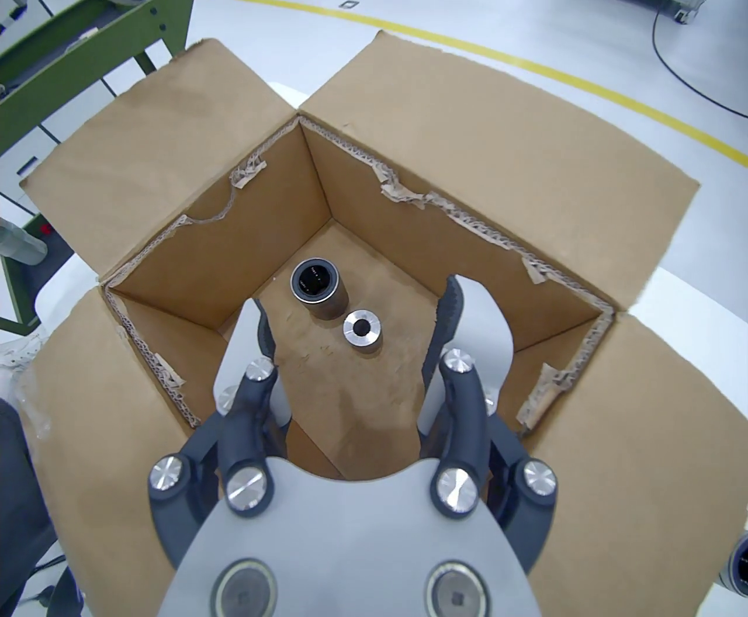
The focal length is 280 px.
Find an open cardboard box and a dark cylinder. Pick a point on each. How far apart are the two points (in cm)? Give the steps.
Open cardboard box: at (479, 152), depth ≈ 19.9 cm
Dark cylinder: at (315, 282), depth ≈ 30.9 cm
Difference across the image ≈ 16.5 cm
Depth difference = 30.9 - 19.9 = 11.0 cm
Total distance = √(difference across the image² + depth difference²) = √(16.5² + 11.0²) = 19.8 cm
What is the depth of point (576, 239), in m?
0.170
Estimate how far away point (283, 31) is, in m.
1.861
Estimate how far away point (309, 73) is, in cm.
163.6
